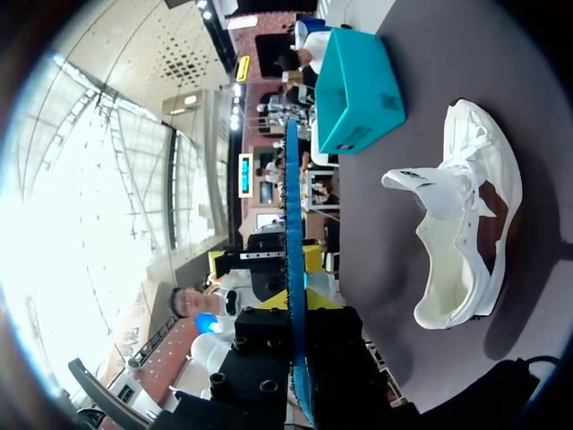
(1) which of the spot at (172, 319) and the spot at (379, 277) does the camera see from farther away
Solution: The spot at (172, 319)
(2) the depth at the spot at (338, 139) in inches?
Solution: 19.7 inches
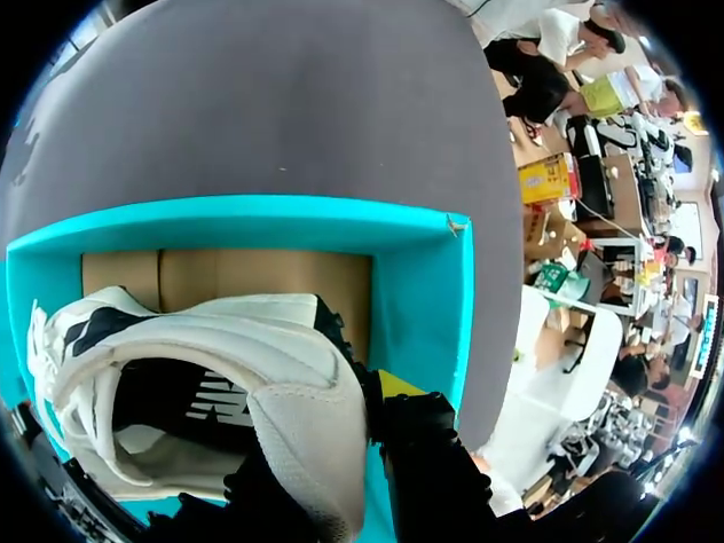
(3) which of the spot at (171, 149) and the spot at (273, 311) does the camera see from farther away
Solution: The spot at (171, 149)
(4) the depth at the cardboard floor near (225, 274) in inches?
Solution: 7.6 inches
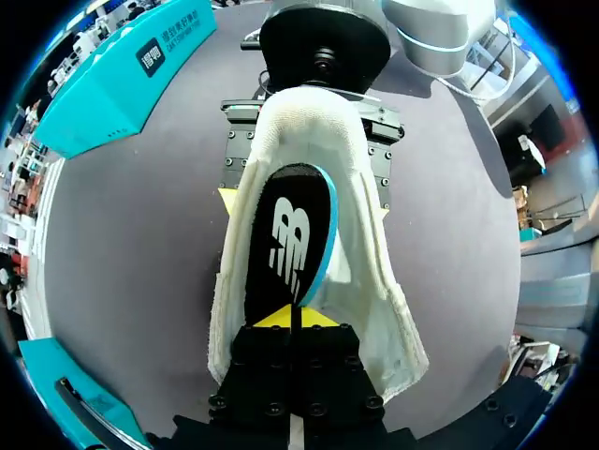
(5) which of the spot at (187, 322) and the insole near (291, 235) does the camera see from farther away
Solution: The spot at (187, 322)
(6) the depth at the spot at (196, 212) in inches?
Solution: 6.8 inches
